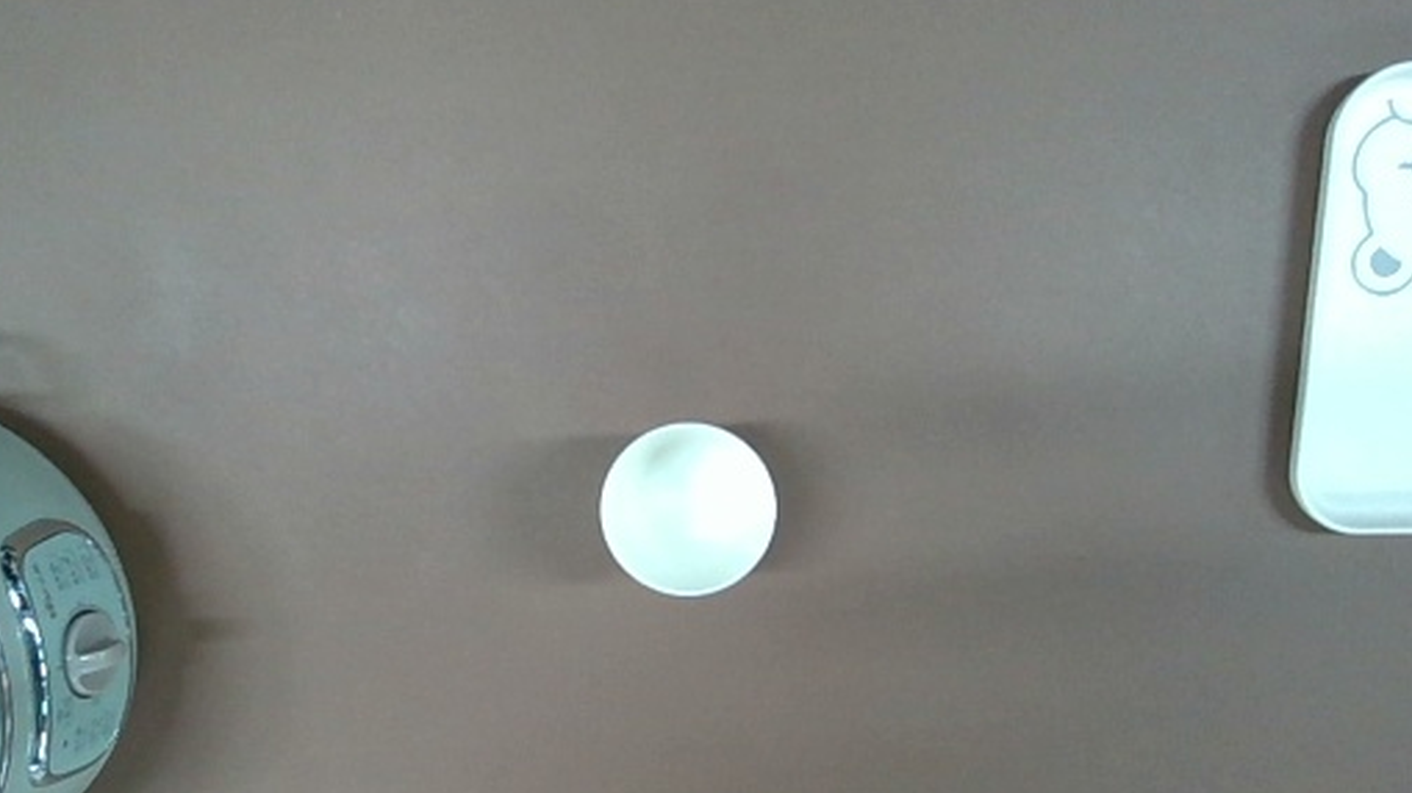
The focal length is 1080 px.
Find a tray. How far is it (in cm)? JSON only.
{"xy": [1385, 347], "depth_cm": 52.3}
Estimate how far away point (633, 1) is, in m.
0.52
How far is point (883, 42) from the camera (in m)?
0.51
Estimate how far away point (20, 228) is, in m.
0.55
